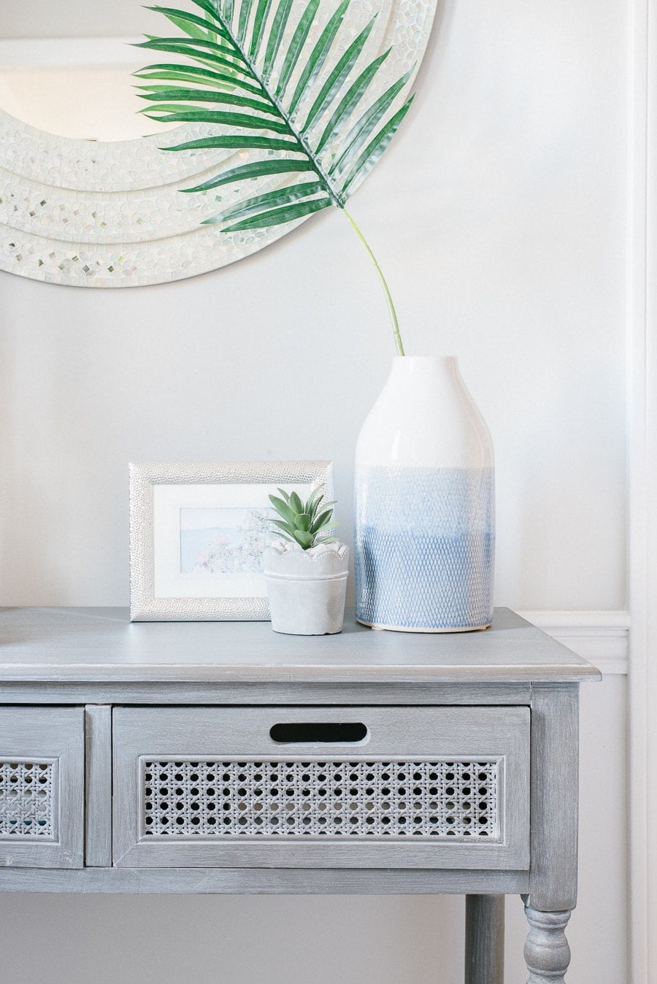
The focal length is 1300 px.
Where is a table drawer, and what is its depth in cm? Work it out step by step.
Location: (322, 786)
Endpoints: (115, 786), (528, 789)
Size in pixels = sqrt((528 - 115)**2 + (789 - 786)**2) = 413 px
Actual size ~ 40.6 cm
Distance from the camera = focal length * actual size / size in pixels = 1300 * 40.6 / 413 = 127.8 cm
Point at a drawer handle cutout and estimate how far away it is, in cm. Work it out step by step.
Location: (319, 733)
Endpoints: (269, 733), (367, 733)
Size in pixels = 367 - 269 = 98 px
Actual size ~ 10.9 cm
Distance from the camera = focal length * actual size / size in pixels = 1300 * 10.9 / 98 = 144.6 cm
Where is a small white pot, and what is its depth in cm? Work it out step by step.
Location: (306, 587)
Endpoints: (300, 547), (311, 635)
Size in pixels = sqrt((311 - 300)**2 + (635 - 547)**2) = 89 px
Actual size ~ 9.5 cm
Distance from the camera = focal length * actual size / size in pixels = 1300 * 9.5 / 89 = 138.8 cm
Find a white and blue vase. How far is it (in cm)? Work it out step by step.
Location: (425, 505)
Endpoints: (425, 357), (425, 631)
Size in pixels = 631 - 357 = 274 px
Actual size ~ 30.0 cm
Distance from the camera = focal length * actual size / size in pixels = 1300 * 30.0 / 274 = 142.3 cm
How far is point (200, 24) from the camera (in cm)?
149.8
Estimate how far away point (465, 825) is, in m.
1.28
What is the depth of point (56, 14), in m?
1.60
